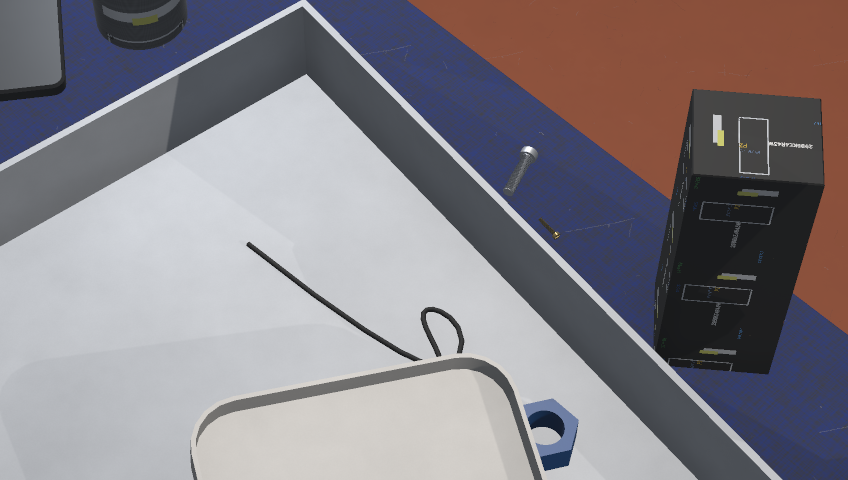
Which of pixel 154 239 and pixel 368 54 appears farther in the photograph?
pixel 368 54

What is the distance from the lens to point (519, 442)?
3.857ft

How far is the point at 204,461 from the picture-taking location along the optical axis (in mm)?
1143

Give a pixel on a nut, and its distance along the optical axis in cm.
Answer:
[558, 423], 120.5 cm

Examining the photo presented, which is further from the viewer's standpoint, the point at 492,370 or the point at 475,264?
the point at 475,264

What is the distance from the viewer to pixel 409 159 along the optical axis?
1.313m

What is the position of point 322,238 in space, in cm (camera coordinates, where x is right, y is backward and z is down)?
(-6.9, -130.2, -0.1)

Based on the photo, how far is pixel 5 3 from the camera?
1413 millimetres

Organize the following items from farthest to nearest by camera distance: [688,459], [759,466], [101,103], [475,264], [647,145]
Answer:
[647,145] > [101,103] > [475,264] > [688,459] > [759,466]

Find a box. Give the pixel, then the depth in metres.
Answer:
(737, 228), 1.120 metres

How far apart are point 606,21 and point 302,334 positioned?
1.414 m

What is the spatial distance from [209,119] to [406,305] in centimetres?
20.6

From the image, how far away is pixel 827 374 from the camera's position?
124.6 centimetres

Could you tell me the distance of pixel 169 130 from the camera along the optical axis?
4.358 ft

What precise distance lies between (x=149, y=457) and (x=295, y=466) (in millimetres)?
108

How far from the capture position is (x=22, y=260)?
128.8cm

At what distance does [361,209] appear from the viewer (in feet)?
4.319

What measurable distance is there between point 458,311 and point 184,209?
20.6 cm

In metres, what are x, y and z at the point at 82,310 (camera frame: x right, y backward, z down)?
(-0.227, -1.265, 0.047)
